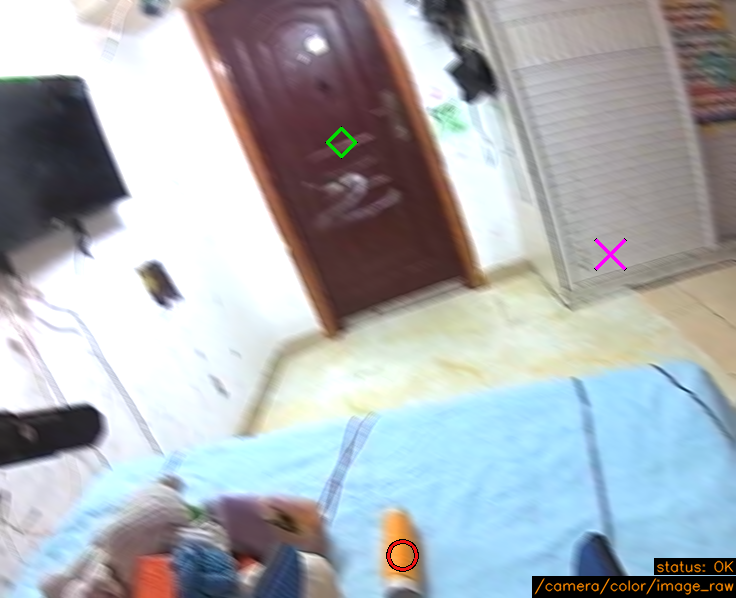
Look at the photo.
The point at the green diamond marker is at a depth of eight feet.
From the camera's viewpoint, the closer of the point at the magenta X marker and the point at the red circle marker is the point at the red circle marker.
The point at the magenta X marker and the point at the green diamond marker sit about five feet from each other.
